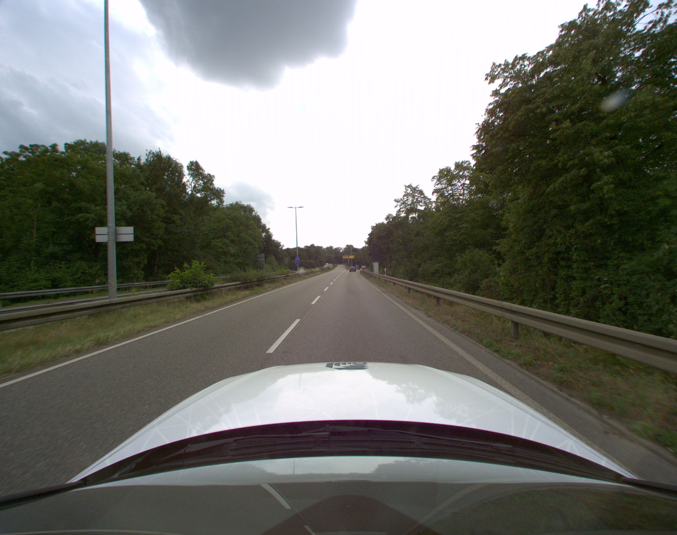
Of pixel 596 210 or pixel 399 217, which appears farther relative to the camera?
pixel 399 217

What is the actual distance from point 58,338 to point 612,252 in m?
13.1

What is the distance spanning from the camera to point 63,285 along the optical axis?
1965cm

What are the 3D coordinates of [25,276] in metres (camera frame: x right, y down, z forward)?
(-23.96, 0.76, 19.14)

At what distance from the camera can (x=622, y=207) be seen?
637 cm

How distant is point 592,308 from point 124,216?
108 ft

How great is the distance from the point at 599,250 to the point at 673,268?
1.66 m

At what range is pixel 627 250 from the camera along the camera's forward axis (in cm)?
696

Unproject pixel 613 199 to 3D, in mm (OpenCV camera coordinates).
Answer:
(7064, -1717, 6628)

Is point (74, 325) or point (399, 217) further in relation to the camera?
point (399, 217)

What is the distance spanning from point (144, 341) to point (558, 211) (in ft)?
38.5

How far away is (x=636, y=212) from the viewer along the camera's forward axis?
20.8 ft

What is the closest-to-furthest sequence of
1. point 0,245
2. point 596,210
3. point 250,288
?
1. point 596,210
2. point 250,288
3. point 0,245

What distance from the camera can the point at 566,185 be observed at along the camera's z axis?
7.45 m

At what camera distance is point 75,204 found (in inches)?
898

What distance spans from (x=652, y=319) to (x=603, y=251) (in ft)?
8.86

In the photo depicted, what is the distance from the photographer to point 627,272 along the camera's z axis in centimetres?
614

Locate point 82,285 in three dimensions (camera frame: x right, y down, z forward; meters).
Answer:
(-21.58, 1.63, 20.93)

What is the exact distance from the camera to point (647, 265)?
5.44m

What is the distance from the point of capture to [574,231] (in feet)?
24.2

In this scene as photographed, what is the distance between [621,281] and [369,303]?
7.09 meters

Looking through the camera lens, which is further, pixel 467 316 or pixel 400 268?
pixel 400 268

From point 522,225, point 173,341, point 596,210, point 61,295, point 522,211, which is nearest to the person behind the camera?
point 173,341
